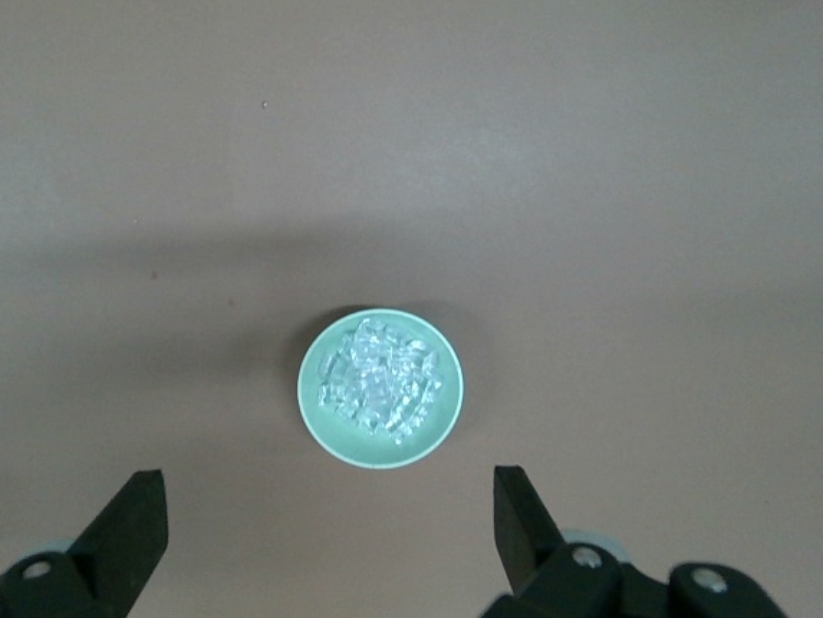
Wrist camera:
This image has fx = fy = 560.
Q: is the bowl at (368, 452) over 5.7 centimeters wide
A: yes
Q: The ice at (381, 377): how wide? Roughly is fine.
A: 10 centimeters
Q: Depth to the bowl at (368, 452), please. Roughly is fine.
A: 48 centimeters
